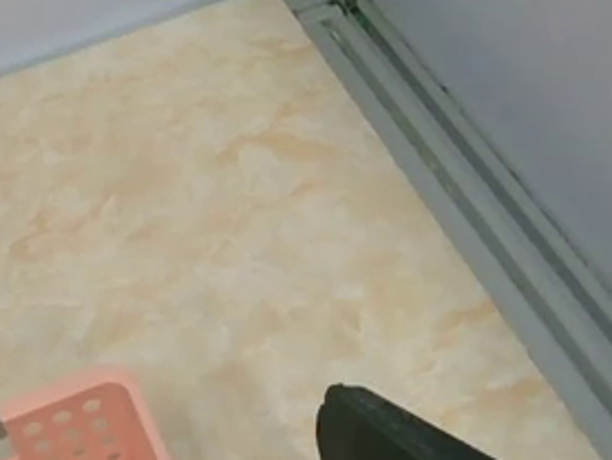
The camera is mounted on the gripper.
deeper object, the point at (x=560, y=310) vs the point at (x=25, y=158): point at (x=25, y=158)
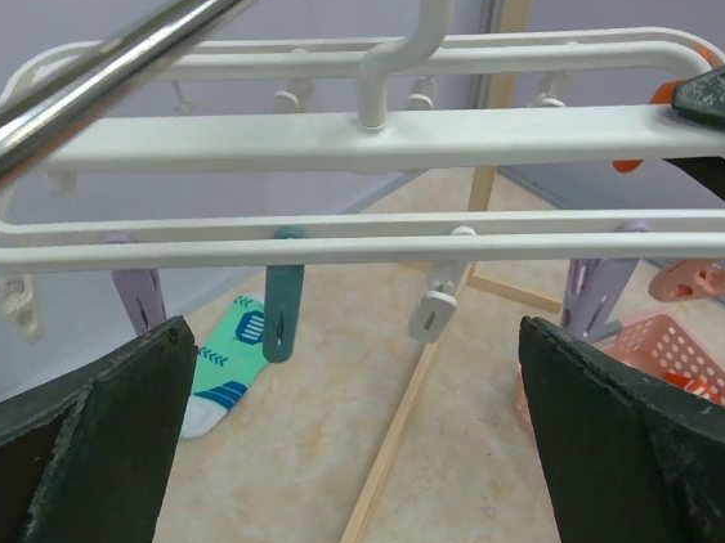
deeper object, the point at (x=138, y=532) vs the point at (x=227, y=104): point at (x=227, y=104)
